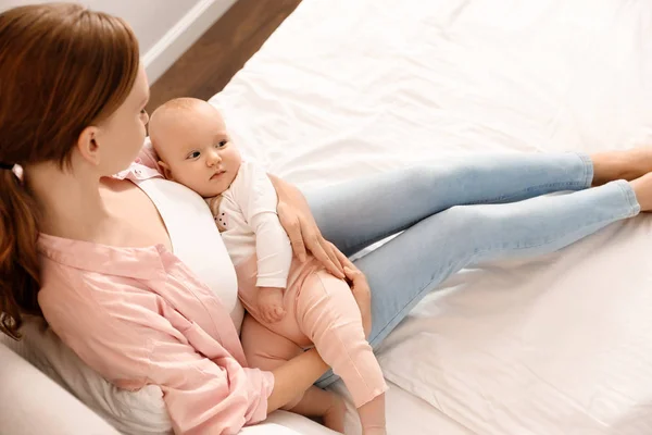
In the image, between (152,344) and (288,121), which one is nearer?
(152,344)

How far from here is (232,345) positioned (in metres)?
1.04

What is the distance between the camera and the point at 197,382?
92 cm

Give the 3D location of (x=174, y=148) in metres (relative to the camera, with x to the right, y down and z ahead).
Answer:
(-0.26, -0.12, 1.15)

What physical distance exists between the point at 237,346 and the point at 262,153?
57cm

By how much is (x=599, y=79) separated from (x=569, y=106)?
0.11m

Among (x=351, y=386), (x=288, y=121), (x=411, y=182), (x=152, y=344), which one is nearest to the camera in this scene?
(x=152, y=344)

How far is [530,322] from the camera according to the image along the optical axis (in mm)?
1195

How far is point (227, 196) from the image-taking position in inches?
46.3

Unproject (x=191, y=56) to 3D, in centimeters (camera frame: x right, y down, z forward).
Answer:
(-50, -60, 249)

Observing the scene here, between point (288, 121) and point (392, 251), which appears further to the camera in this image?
point (288, 121)

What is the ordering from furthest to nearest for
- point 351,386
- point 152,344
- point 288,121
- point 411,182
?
point 288,121
point 411,182
point 351,386
point 152,344

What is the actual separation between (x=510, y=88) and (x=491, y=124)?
0.39 feet

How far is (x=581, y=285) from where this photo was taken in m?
1.23

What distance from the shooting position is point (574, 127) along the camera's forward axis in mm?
1480

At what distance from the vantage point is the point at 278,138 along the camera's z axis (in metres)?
1.53

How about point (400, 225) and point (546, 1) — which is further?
point (546, 1)

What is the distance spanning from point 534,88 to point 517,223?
46 centimetres

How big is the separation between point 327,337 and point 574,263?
52cm

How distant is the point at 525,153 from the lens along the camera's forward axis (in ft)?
4.44

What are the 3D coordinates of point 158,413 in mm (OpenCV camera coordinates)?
(-227, 265, 899)

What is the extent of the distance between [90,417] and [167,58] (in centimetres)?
185

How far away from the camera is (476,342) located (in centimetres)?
119
